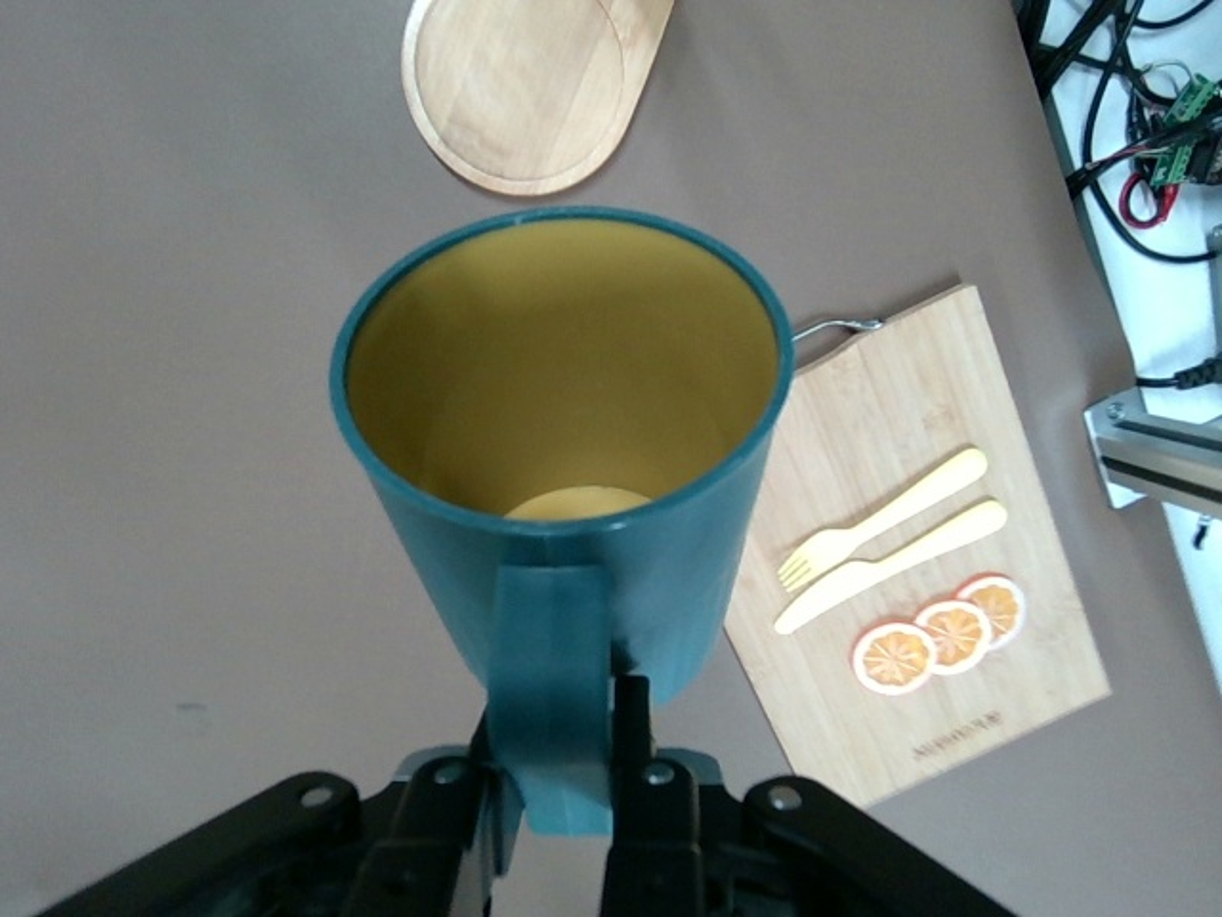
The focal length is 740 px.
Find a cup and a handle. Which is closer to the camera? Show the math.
Cup: pixel (562, 377), depth ≈ 17.7 cm
Handle: pixel (961, 469), depth ≈ 49.4 cm
Compare the depths: 17.7 < 49.4
Closer to the camera: cup
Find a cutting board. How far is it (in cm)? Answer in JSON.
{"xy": [909, 392], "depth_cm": 48.5}
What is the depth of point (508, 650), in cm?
10.8
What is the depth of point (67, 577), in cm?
48.3
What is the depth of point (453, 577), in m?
0.12
